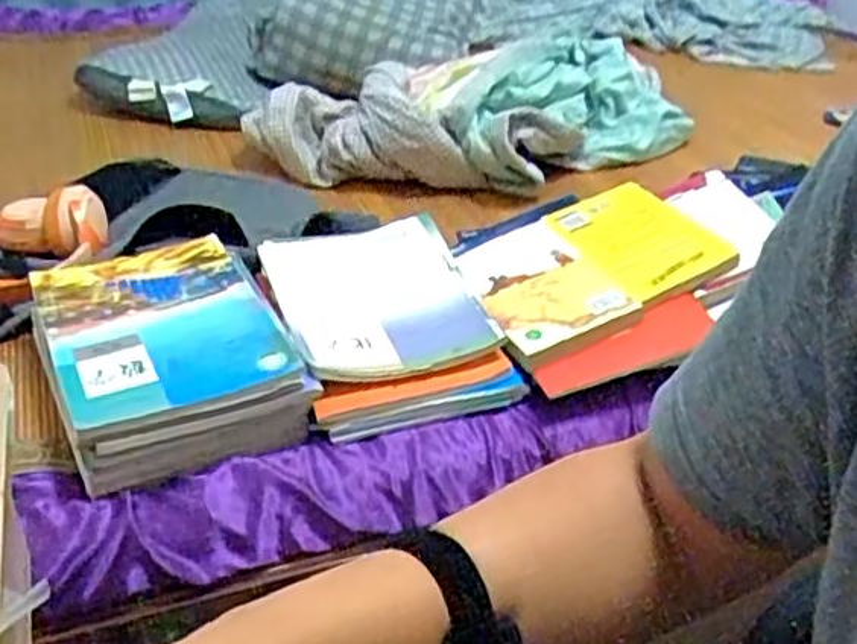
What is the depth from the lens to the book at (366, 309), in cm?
105.1
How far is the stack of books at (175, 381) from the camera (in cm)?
93.8
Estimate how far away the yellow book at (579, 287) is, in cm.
106.2
